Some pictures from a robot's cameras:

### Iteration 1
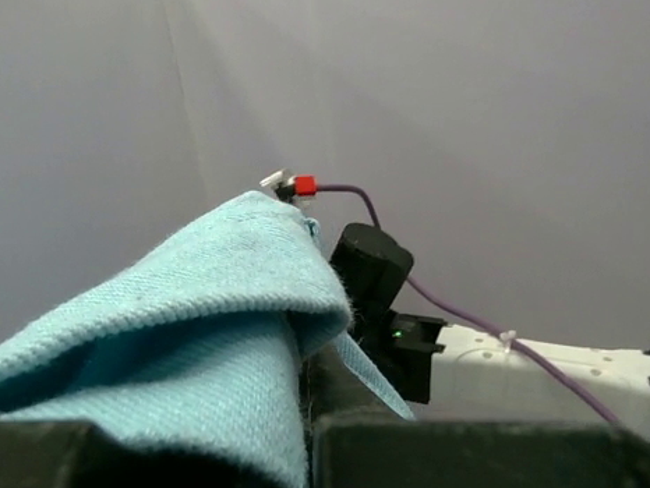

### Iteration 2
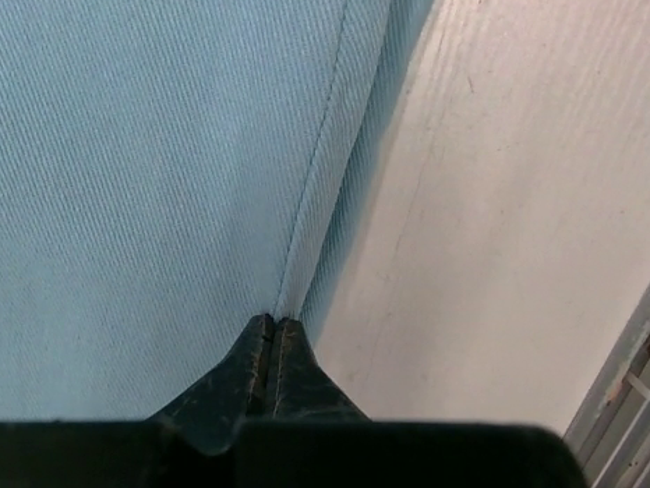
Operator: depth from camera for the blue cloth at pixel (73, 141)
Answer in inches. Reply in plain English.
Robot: Its depth is about 6.1in.
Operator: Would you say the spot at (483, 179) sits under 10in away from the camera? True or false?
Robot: true
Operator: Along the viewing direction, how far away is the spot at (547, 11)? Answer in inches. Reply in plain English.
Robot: That's 6.4in.
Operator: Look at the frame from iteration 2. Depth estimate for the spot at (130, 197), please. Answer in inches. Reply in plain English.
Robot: That's 6.4in.
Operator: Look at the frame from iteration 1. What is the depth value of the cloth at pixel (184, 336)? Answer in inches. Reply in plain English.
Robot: The depth is 3.3in.
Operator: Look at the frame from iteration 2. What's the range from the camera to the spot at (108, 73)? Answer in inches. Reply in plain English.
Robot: Depth: 5.9in.
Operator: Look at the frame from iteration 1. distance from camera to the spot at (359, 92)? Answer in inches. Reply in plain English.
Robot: Around 30.7in.
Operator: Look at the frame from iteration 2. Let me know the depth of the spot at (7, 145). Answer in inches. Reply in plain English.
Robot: About 6.0in.
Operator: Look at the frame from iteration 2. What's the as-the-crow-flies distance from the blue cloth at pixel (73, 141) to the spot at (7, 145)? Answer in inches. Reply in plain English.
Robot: About 0.7in.
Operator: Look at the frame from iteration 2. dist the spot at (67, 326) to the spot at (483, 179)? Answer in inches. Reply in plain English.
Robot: ~5.7in
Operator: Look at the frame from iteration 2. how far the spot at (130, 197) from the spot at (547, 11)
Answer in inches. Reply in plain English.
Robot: About 5.2in apart.
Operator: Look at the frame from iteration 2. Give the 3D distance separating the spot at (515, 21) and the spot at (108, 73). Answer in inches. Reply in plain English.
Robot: Looks like 4.6in.
